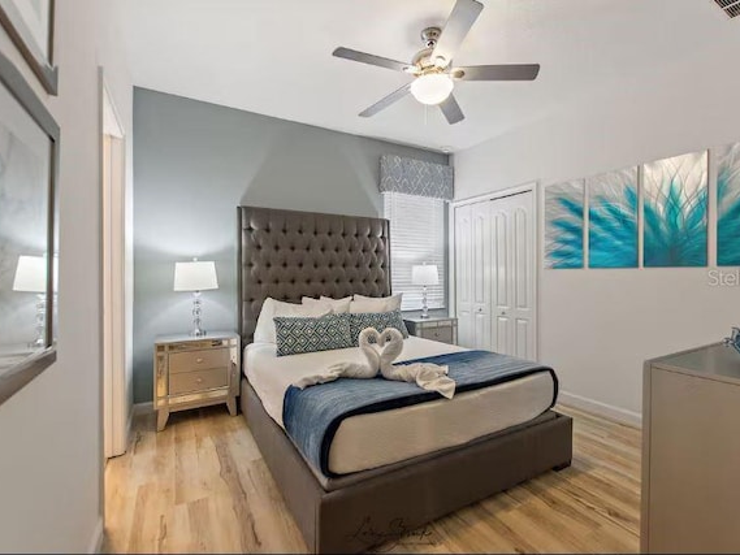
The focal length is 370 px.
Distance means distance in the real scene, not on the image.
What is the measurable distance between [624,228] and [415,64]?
1.51 m

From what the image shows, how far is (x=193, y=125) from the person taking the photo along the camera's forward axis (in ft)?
10.7

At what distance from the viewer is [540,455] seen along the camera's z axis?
6.70ft

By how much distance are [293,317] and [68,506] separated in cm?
179

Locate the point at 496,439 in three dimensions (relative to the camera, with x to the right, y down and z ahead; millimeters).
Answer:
(675, 866, 1917)

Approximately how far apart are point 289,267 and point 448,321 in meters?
1.84

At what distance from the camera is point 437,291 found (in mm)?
4652

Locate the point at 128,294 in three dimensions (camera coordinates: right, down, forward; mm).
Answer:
(-1735, 122, 2714)

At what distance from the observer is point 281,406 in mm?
2040

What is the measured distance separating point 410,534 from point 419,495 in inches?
6.7

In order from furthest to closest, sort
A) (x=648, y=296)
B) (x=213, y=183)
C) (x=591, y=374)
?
(x=213, y=183) > (x=591, y=374) > (x=648, y=296)

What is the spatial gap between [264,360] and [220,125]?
2187 mm

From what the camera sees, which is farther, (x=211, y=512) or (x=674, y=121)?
(x=211, y=512)

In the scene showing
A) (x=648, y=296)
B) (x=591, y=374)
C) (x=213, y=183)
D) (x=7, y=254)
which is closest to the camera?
(x=7, y=254)

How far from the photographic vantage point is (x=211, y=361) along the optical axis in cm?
297

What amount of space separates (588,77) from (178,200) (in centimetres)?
343

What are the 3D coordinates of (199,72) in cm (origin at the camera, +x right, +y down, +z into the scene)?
(-127, -154, 281)

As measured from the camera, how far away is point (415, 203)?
175 inches

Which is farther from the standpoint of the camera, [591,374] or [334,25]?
[591,374]

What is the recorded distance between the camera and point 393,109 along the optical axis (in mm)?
3371

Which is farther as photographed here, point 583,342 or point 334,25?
point 583,342

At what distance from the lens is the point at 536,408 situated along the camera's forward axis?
2.14 m

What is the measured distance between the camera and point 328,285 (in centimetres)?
370
